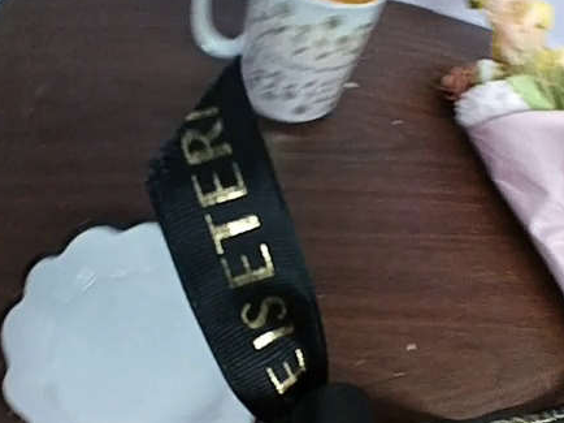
Q1. For my depth test, please say which of the white scalloped dish at 118,365 and point 51,147 is the farther object.
A1. Point 51,147

Q2. For my depth test, please say which of point 34,54 and point 27,300 is the farther object.
A2. Point 34,54

Q3. For my depth test, please say which of point 429,382 and point 203,418 is the farther object.
A3. Point 429,382

Q4. what depth is point 235,51 at
A4. 34.0 cm

